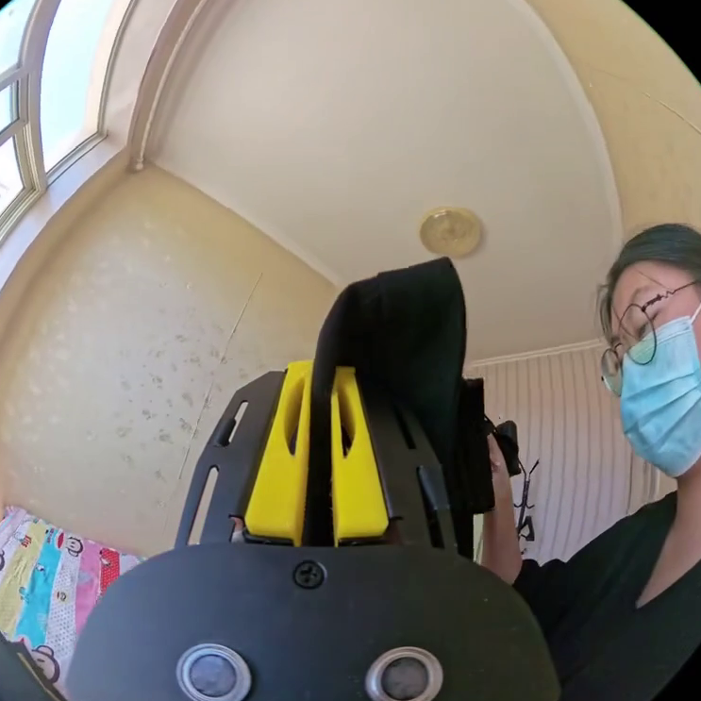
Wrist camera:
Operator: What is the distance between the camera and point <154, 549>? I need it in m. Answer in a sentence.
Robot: In camera coordinates, point <154, 549> has a depth of 1.005 meters.
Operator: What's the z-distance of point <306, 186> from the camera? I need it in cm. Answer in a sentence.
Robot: The camera sees point <306, 186> at a depth of 157.2 centimeters.
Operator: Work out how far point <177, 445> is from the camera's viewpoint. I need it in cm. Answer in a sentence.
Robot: Point <177, 445> is at a depth of 131.3 centimeters.
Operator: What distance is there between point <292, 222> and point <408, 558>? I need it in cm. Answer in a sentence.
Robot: The direct distance between point <292, 222> and point <408, 558> works out to 213.6 centimeters.
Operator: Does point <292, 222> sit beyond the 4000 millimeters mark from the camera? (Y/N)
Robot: N
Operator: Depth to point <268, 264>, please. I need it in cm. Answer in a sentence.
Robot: Point <268, 264> sits 198.0 centimeters from the camera.
